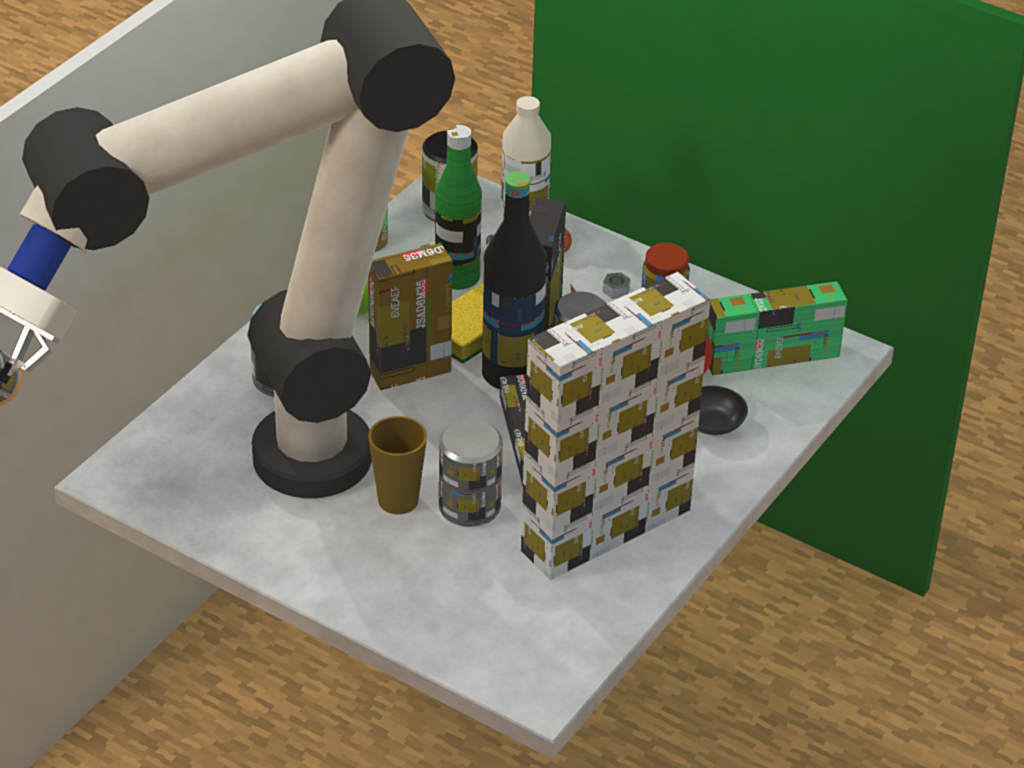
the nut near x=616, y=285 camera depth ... 3.4 m
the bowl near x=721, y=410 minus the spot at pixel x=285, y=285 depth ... -0.5 m
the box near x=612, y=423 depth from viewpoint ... 2.9 m
